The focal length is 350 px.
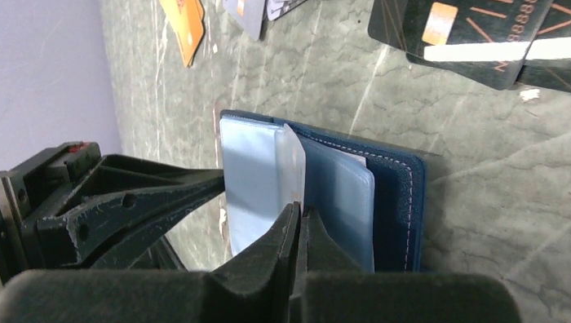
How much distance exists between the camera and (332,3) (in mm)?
139

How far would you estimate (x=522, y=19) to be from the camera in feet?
0.262

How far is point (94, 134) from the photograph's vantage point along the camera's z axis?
2.373 feet

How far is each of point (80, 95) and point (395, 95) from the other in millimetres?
716

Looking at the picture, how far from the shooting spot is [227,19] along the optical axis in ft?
0.724

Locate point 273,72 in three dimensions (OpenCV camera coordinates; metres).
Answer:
(-0.006, -0.046, 0.185)

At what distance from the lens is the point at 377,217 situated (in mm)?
123

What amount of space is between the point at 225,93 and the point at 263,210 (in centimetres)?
9.1

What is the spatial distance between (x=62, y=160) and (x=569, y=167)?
225 mm

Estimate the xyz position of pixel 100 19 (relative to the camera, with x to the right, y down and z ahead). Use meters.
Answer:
(-0.324, -0.250, 0.654)

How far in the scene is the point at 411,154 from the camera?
11.0 centimetres

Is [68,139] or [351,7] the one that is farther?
[68,139]

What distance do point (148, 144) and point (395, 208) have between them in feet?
1.444

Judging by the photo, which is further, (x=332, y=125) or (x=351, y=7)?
(x=332, y=125)

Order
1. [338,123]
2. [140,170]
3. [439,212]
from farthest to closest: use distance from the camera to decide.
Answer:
[140,170] → [338,123] → [439,212]

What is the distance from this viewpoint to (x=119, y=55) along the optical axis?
0.557 meters

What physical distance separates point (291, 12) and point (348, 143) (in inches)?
2.90

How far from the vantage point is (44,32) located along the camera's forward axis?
63.9cm

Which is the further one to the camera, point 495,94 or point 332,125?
point 332,125

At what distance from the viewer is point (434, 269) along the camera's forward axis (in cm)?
11.6

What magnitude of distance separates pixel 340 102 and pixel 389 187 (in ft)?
0.148

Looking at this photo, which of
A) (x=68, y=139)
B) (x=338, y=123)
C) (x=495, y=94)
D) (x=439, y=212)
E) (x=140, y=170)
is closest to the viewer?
(x=495, y=94)

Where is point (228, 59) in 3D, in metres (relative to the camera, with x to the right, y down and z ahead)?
(-0.035, -0.064, 0.229)
